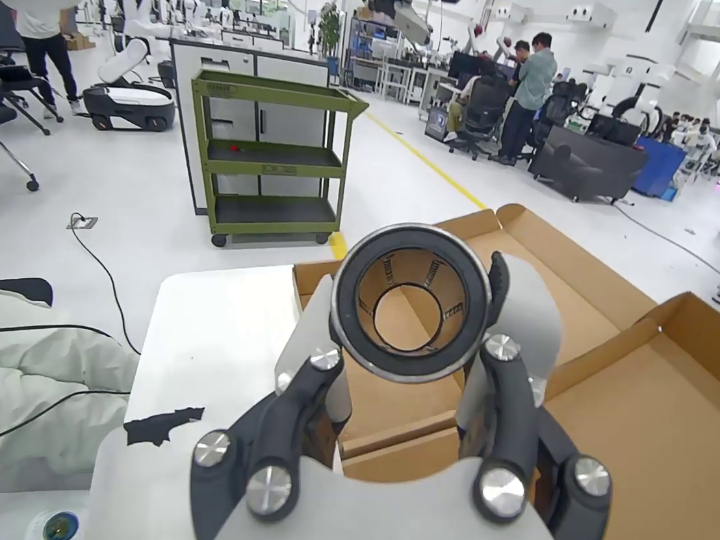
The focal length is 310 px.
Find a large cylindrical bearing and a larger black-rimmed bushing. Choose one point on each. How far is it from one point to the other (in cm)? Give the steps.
Large cylindrical bearing: pixel (423, 268), depth ≈ 11.0 cm
Larger black-rimmed bushing: pixel (408, 236), depth ≈ 9.9 cm
Difference across the image ≈ 1.1 cm
Depth difference = 11.0 − 9.9 = 1.1 cm
Total distance = √(difference across the image² + depth difference²) = √(1.1² + 1.1²) = 1.6 cm
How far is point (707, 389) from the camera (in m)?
0.292
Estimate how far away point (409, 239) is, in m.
0.099
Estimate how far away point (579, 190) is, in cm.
316.9
